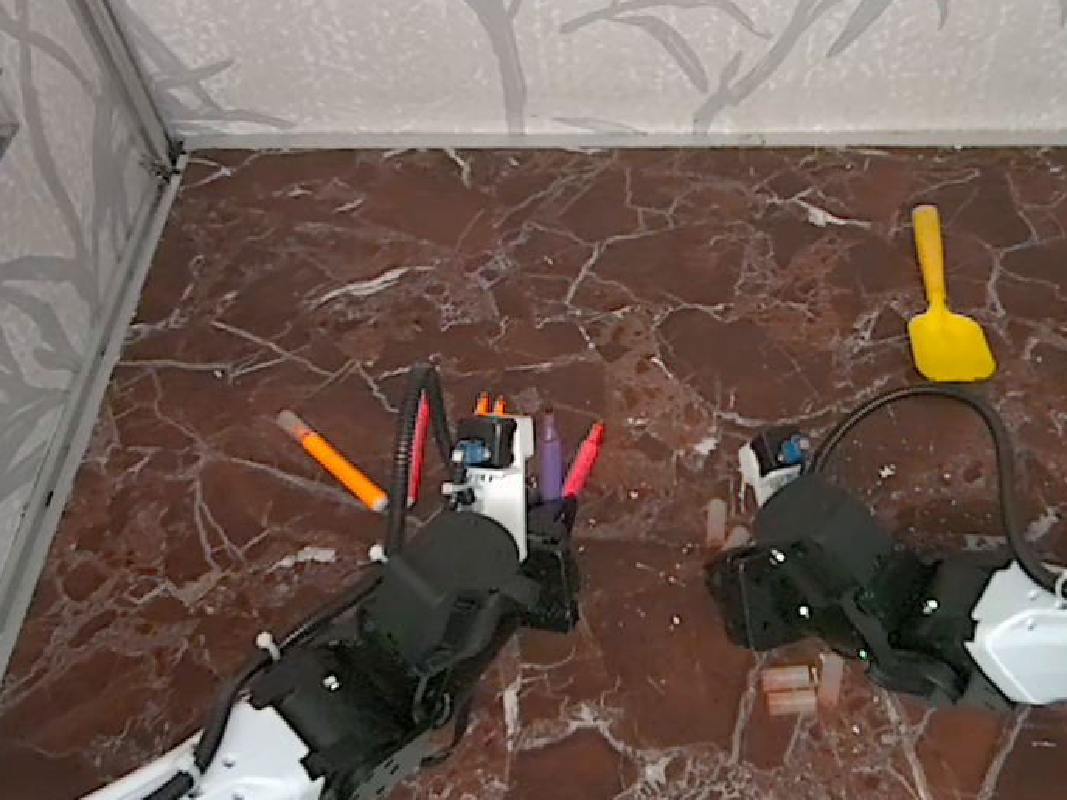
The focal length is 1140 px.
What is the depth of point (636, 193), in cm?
120.3
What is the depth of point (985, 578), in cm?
64.7
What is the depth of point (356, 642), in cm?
65.0
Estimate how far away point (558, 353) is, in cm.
106.8
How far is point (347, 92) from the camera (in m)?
1.23
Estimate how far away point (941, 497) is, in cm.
97.2
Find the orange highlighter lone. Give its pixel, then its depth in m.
(365, 490), 0.967 m
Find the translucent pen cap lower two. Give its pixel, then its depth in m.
(791, 687), 0.870 m
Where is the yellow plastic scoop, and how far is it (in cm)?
(946, 345), 106.1 cm
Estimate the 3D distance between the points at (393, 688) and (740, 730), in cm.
32.2
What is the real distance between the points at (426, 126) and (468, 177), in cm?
10.2
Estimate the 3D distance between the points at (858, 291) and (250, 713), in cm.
69.6
